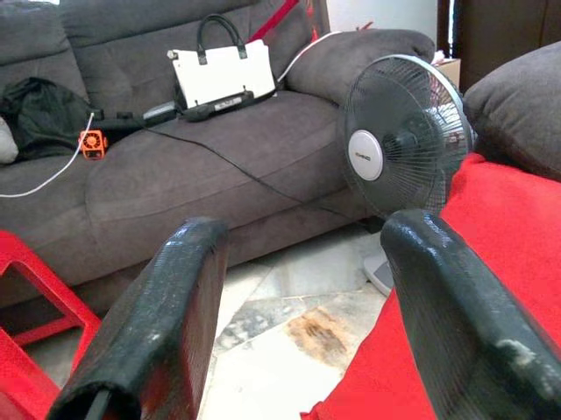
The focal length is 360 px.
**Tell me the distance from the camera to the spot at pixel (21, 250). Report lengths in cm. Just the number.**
72.2

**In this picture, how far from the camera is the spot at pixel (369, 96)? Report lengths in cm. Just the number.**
67.4

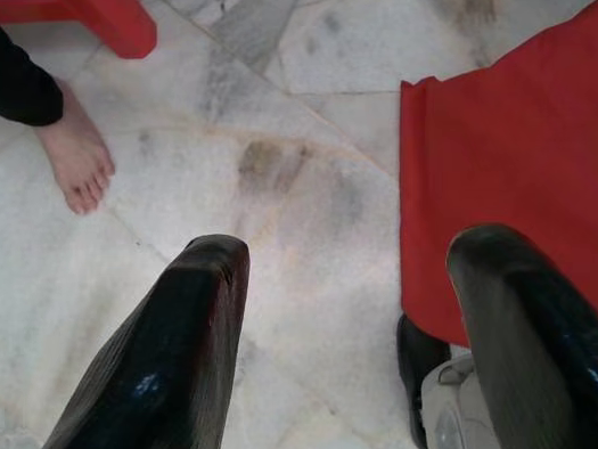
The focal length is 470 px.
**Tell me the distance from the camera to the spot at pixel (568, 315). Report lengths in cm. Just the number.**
6.3

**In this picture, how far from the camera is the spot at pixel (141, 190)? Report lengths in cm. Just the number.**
71.4

